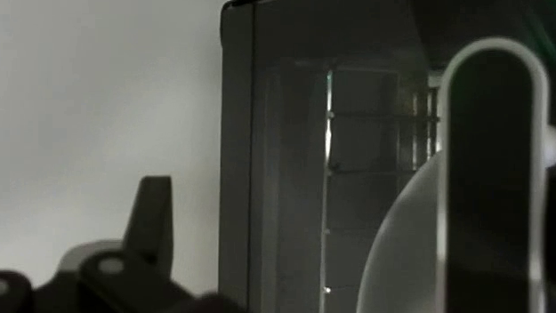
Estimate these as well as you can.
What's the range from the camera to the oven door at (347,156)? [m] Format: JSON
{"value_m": 0.275}
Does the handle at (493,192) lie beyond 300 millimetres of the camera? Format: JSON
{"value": false}
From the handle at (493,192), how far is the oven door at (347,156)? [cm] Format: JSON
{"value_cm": 11.3}
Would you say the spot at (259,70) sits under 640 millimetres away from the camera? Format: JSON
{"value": true}
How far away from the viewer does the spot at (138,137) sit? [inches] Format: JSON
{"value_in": 12.5}
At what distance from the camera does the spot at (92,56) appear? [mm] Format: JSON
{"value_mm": 305}
